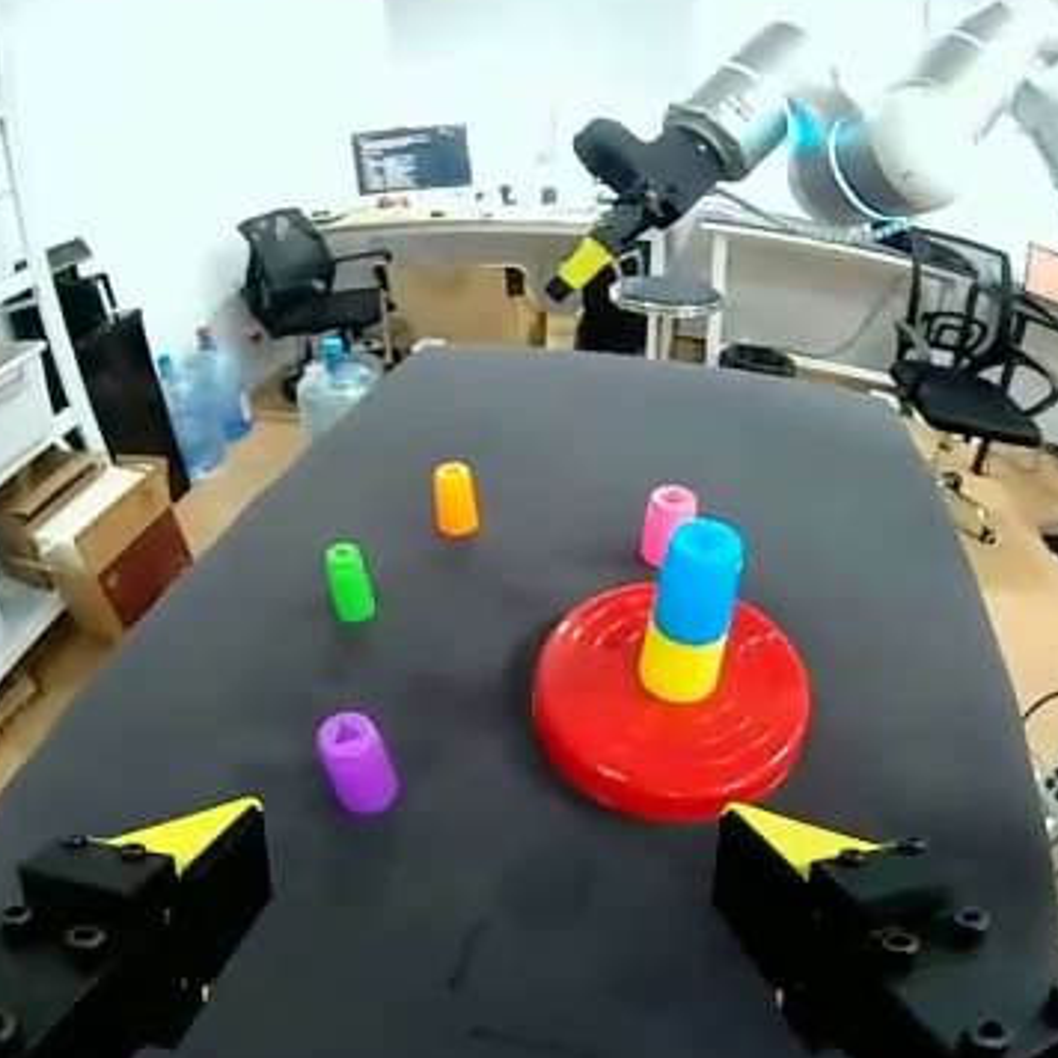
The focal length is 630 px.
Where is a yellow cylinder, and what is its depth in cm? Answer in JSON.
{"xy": [676, 670], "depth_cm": 35.2}
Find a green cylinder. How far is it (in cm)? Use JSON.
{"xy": [355, 601], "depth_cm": 46.3}
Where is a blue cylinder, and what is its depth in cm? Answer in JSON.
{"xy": [702, 560], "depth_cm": 31.0}
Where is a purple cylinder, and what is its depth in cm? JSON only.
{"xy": [355, 753], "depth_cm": 31.3}
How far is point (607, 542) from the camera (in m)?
0.539
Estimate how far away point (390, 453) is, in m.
0.697
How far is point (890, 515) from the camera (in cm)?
56.4
